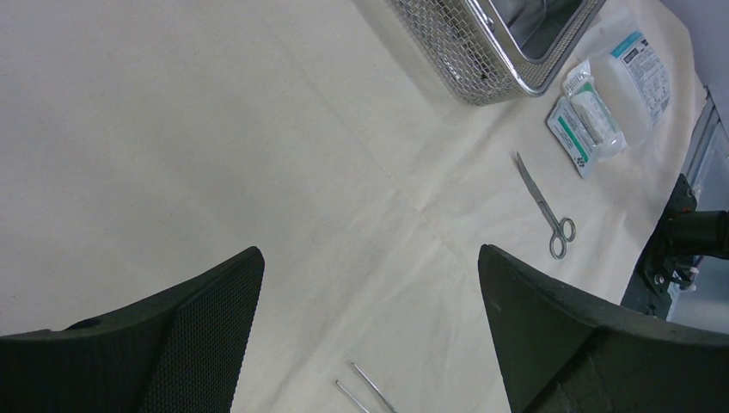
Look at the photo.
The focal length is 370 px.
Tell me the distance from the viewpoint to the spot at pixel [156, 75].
8.7 in
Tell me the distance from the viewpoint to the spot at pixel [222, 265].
4.6 in
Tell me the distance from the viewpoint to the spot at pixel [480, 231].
13.8 in
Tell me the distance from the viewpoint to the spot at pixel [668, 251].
20.6 in
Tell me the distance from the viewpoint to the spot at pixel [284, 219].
10.1 in
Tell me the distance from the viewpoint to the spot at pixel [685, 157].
23.2 in
